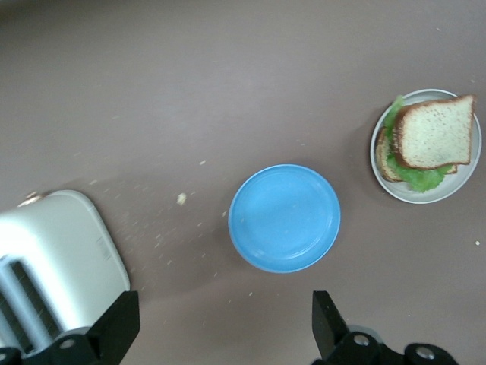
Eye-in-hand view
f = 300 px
the blue plate at 284,220 width: 20.0 centimeters
